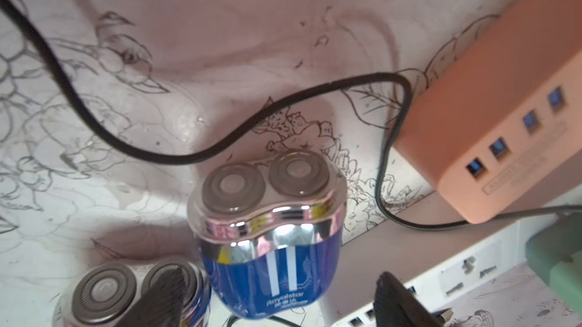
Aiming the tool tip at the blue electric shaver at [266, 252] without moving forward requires 0.005 m left and 0.013 m up.
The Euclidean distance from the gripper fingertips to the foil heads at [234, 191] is 0.037 m.
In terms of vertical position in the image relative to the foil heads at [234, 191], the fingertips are further down.
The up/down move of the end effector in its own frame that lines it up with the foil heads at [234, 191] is 0.032 m up.
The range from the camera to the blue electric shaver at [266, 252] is 0.092 m.
